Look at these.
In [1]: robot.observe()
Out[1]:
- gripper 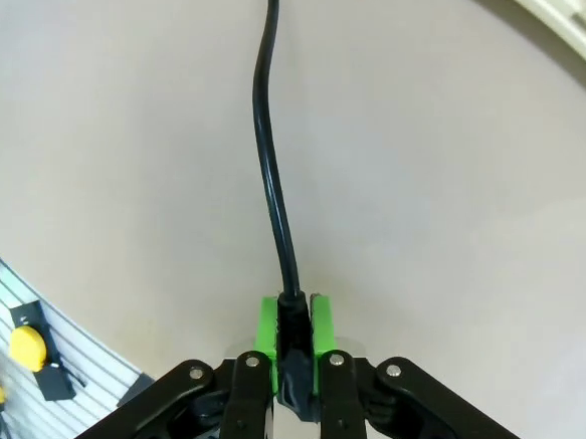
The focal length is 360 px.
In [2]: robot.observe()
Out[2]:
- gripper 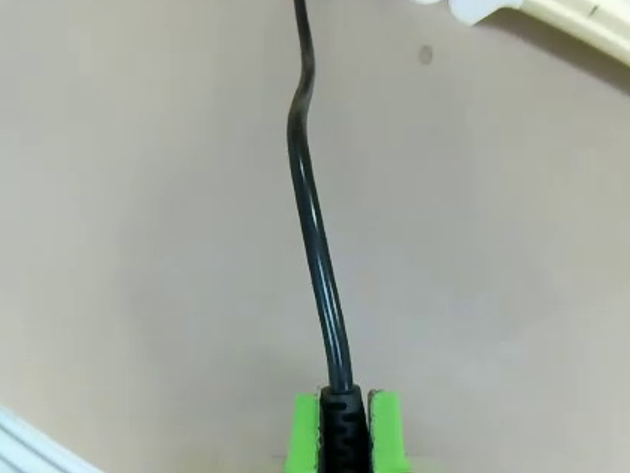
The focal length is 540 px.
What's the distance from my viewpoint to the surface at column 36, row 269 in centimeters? 35.0
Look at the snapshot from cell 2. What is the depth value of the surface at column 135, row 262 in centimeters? 34.7
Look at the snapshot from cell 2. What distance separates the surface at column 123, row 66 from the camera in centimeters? 38.2
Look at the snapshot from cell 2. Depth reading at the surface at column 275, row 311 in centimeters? 33.6
